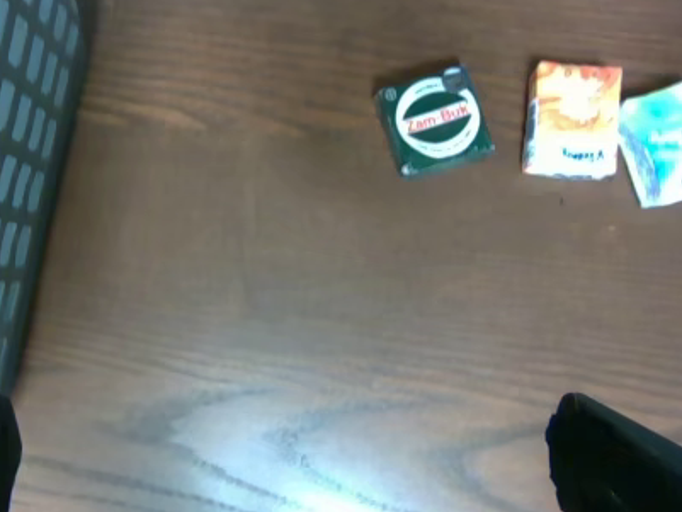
How much left-right adjustment before the fingers are lined up with the packet at x=676, y=153? Answer: For the packet at x=676, y=153: 10.0 in right.
How far must the end effector move forward until its tips are level with the packet at x=676, y=153? Answer: It's 10.5 in.
